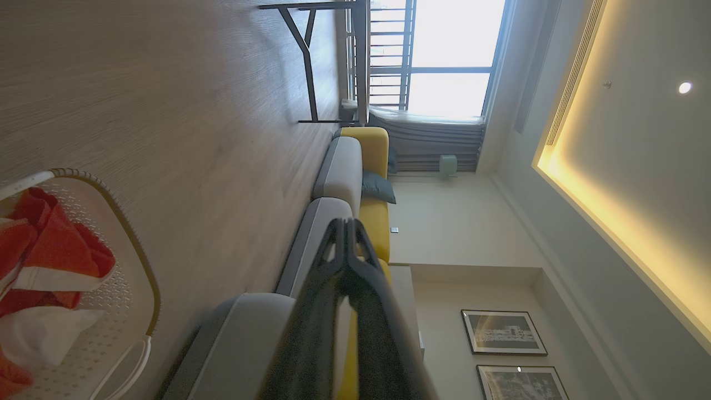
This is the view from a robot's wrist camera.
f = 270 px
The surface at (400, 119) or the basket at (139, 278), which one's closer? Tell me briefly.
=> The basket at (139, 278) sits closer.
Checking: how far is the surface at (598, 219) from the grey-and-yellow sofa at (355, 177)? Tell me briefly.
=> 208 cm
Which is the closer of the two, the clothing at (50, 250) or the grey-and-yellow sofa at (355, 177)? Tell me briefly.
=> That's the clothing.
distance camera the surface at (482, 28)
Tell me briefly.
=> Maybe 338 cm.
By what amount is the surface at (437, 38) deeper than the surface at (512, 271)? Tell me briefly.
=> About 79 cm further away.
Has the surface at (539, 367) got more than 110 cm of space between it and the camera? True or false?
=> True.
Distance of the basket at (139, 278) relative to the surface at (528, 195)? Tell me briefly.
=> Just about 375 cm.
